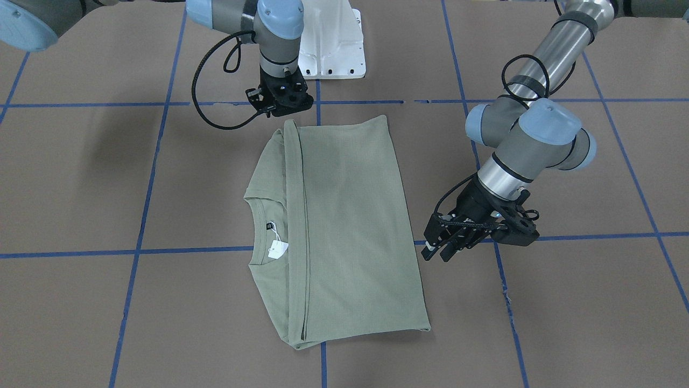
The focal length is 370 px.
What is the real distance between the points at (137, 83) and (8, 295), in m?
0.575
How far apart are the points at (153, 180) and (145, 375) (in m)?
0.422
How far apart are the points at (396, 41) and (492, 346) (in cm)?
86.2
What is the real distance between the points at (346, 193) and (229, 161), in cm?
30.1
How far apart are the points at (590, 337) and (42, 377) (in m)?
1.089
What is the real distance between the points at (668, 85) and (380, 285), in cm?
104.5
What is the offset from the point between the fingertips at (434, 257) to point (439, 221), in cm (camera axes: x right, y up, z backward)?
-1.2, 7.4, 8.8
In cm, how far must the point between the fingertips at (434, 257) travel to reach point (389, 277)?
12.7
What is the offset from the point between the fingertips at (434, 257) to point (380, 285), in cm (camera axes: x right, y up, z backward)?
-9.7, -7.1, -7.2
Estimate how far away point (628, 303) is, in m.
0.811
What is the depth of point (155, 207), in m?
0.852
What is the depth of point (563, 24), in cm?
72.4
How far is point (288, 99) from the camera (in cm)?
72.7
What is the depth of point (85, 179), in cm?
87.6
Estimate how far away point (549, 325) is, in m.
0.783
